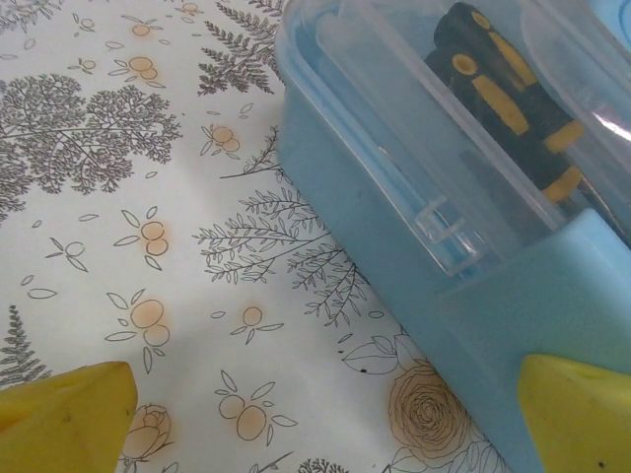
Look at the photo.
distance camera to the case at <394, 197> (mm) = 125
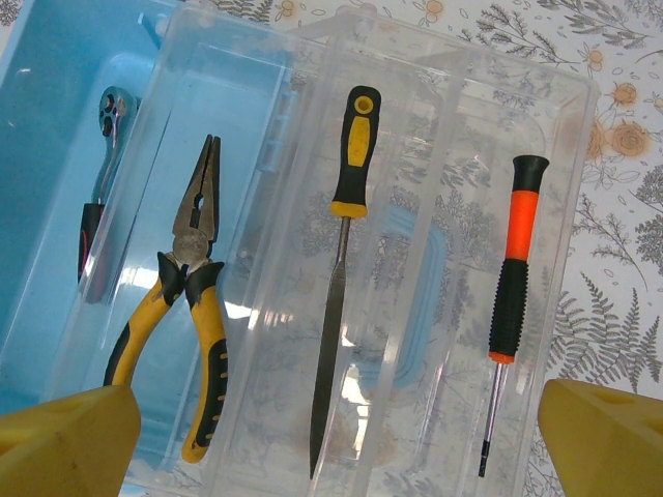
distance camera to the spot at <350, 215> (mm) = 179
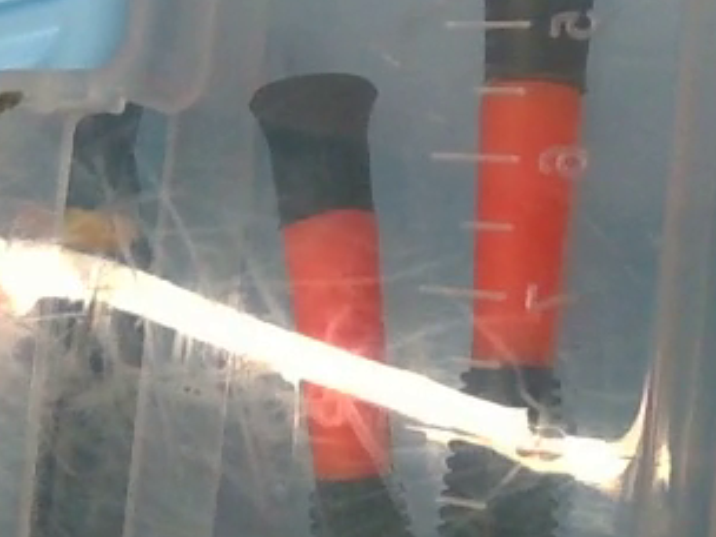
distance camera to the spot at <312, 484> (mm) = 93
